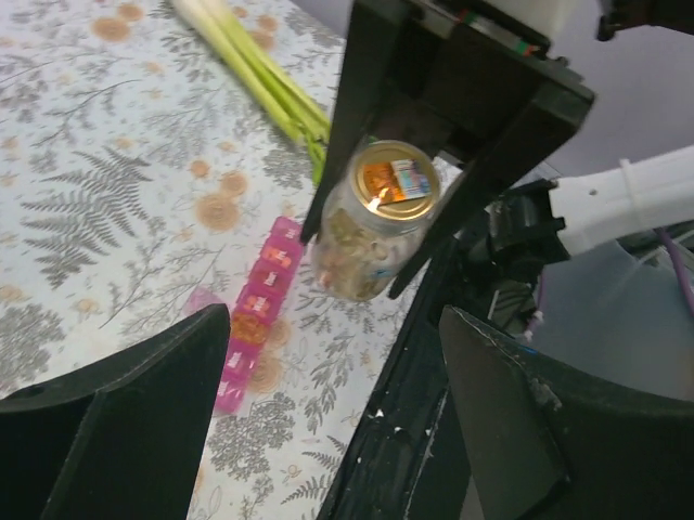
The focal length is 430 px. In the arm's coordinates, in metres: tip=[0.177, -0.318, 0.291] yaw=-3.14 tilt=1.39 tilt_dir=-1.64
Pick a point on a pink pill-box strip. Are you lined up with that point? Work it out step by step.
Pink pill-box strip: pixel (261, 298)
Spot straight below the gripper: (222, 420)
Error right in the image ~ 0.019 m
Error up in the image ~ 0.108 m
Image right, in the arm's axes = (cos(yaw), sin(yaw)) = (cos(-3.14), sin(-3.14)) = (-1.000, -0.002)
Image up, in the arm's axes = (-sin(yaw), cos(yaw)) = (0.002, -1.000)
Move = error right * image right + error up * image up = 0.019 * (-1.000, -0.002) + 0.108 * (0.002, -1.000) = (-0.019, -0.108) m
Goal = tip + move = (0.177, -0.318) + (-0.019, -0.108) = (0.158, -0.426) m
Length of the move = sqrt((-0.019)**2 + (-0.108)**2) = 0.110 m
Lined up (within 0.02 m)? 0.110 >= 0.02, so no
